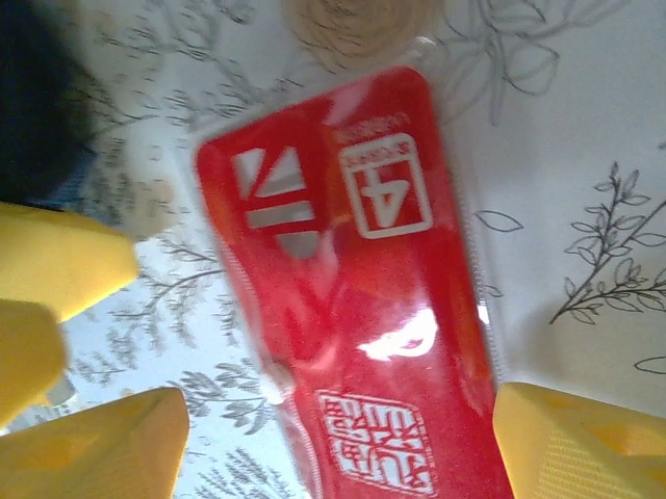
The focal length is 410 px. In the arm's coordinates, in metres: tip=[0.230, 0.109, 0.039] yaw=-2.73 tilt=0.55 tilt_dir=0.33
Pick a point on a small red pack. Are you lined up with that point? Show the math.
Small red pack: at (354, 312)
Going straight down, the gripper lands at: (386, 347)
Error right in the image ≈ -0.011 m
Error up in the image ≈ 0.008 m
Image right, in the arm's axes = (cos(yaw), sin(yaw)) = (cos(-2.73), sin(-2.73)) = (-0.916, -0.400)
Image up, in the arm's axes = (-sin(yaw), cos(yaw)) = (0.400, -0.916)
Move = error right * image right + error up * image up = -0.011 * (-0.916, -0.400) + 0.008 * (0.400, -0.916) = (0.013, -0.003) m
Goal = tip + move = (0.230, 0.109) + (0.013, -0.003) = (0.243, 0.106) m
Length of the move = sqrt(0.013^2 + (-0.003)^2) = 0.013 m
Lined up (within 0.02 m)? 0.013 < 0.02, so yes
